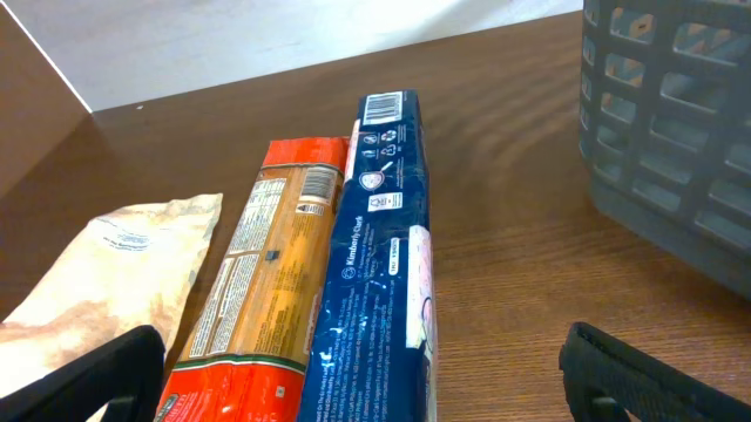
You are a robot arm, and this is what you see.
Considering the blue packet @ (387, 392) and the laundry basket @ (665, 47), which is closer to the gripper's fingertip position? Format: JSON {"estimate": "blue packet"}
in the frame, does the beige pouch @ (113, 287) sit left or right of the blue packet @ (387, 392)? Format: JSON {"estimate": "left"}
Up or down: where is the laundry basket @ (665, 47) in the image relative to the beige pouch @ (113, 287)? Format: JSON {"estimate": "up"}
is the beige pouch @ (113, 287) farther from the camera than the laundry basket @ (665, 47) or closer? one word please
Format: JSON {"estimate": "farther"}
